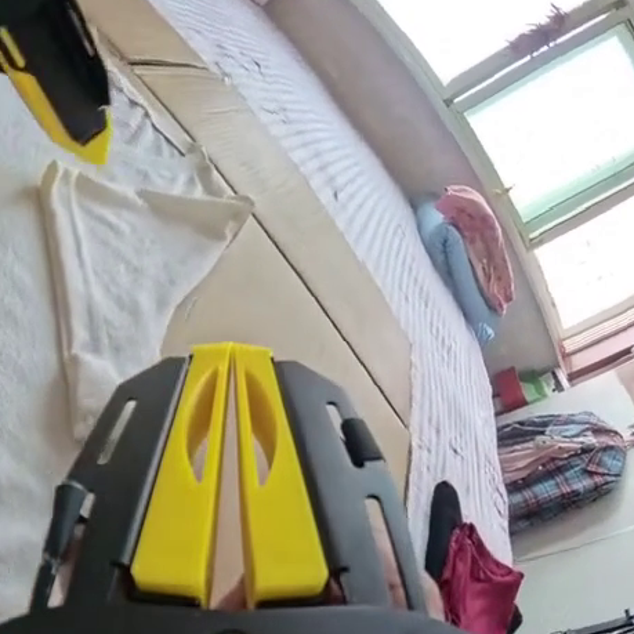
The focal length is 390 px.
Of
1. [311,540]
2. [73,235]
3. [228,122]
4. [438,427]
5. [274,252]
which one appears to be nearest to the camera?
[311,540]

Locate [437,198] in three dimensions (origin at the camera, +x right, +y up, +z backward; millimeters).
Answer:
(693, 666, -2144)

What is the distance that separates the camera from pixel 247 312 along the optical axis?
16.86 inches

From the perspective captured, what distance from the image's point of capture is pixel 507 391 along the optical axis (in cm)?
262.4

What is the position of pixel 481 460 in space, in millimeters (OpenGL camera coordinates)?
(537, -435, -1145)

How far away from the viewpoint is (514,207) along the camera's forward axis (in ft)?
8.076

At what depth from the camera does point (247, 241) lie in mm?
498

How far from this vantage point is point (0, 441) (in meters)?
0.159

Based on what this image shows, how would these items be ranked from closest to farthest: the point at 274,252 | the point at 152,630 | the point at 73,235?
the point at 152,630 → the point at 73,235 → the point at 274,252

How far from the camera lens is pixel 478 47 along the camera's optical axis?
2.096 m

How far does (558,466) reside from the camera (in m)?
1.772

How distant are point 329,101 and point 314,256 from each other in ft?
5.104

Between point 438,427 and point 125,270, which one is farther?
point 438,427

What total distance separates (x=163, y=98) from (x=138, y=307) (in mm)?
382

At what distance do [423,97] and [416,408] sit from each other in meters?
2.031

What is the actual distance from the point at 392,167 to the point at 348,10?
0.985 m

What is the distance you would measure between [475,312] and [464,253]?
0.334 m

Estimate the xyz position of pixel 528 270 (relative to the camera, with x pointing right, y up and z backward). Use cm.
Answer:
(143.5, 32.8, -247.8)

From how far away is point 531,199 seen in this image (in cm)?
251.6

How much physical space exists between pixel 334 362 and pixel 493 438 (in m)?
1.164

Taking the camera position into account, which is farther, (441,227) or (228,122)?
(441,227)

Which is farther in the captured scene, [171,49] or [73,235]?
[171,49]

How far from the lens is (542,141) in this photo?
2326 millimetres
